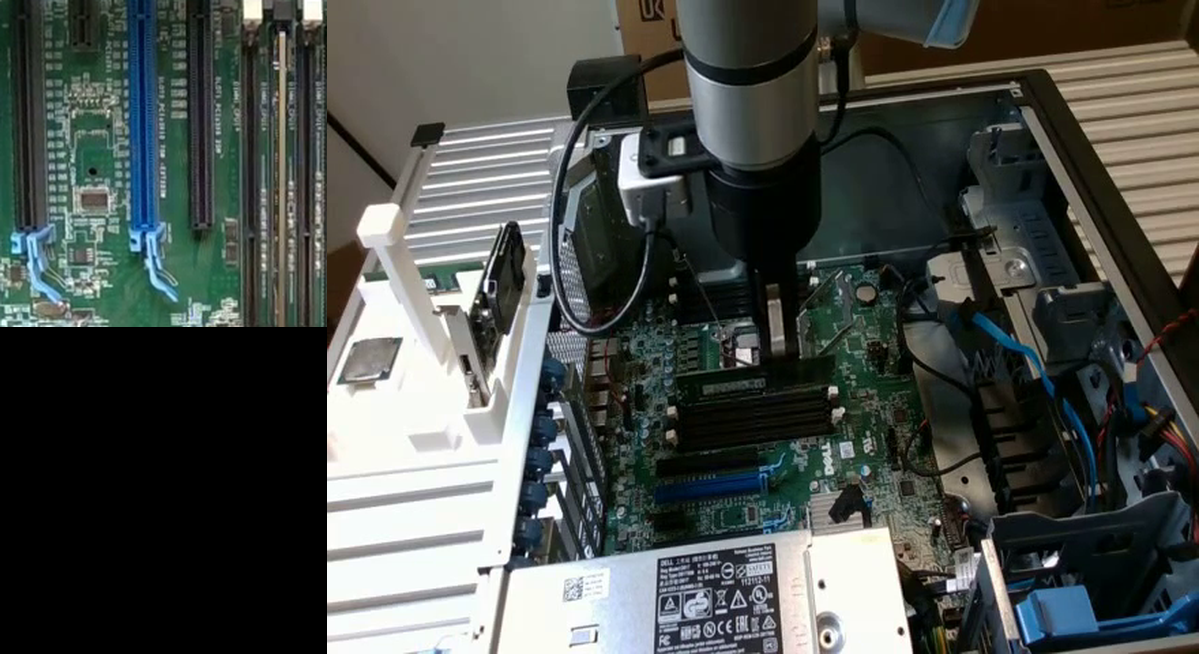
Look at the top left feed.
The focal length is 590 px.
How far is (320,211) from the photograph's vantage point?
21.8 cm

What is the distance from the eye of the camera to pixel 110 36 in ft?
0.711

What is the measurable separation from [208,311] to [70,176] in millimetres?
73

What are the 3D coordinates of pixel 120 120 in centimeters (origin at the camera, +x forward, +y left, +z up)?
(22.0, 1.5, 1.6)

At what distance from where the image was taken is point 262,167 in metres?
0.217

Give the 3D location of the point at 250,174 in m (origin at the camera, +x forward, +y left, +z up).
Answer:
(0.215, -0.032, -0.004)

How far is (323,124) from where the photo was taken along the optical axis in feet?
0.702

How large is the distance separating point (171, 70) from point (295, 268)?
0.088 meters

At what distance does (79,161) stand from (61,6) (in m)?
0.057

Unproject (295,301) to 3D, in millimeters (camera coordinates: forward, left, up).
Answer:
(221, -50, -52)

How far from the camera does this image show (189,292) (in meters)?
0.227

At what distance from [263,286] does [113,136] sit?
0.262ft

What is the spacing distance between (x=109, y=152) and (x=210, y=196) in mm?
41

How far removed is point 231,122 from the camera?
21.7 cm

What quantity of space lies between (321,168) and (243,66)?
0.049 metres

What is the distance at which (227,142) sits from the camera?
0.218 meters

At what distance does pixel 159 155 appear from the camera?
221mm

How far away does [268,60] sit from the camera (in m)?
0.211
